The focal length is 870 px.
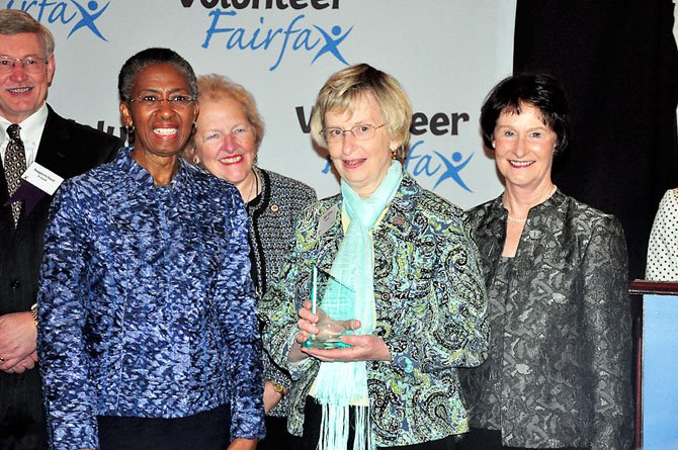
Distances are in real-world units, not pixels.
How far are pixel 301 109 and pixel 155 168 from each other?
1.78 m

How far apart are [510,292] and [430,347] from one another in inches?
20.1

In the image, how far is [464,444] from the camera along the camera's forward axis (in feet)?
9.61

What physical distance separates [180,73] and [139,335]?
31.8 inches

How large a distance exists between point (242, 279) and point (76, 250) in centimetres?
49

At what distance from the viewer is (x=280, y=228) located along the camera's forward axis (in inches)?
134

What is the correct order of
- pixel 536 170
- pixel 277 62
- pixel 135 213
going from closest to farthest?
pixel 135 213, pixel 536 170, pixel 277 62

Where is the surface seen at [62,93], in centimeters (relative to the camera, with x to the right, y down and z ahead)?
(-142, -68, 444)

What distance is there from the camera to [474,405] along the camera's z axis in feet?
9.64

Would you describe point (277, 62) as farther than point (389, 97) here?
Yes

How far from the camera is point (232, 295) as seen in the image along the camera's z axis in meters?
2.57

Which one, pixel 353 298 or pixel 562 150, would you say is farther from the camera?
pixel 562 150

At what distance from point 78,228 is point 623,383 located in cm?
178

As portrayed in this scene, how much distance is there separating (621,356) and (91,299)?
66.4 inches

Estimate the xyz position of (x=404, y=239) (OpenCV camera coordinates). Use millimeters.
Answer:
(202, 44, 2678)

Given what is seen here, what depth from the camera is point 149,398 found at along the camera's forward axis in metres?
2.38

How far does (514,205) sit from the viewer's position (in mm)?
3146

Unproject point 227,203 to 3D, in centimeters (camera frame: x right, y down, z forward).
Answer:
(-34, -6, 264)

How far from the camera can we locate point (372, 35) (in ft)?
13.8

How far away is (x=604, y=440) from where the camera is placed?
2766 millimetres

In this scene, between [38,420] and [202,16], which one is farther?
[202,16]

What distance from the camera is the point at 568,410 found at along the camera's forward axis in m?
2.82

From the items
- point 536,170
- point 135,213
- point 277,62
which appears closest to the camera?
point 135,213
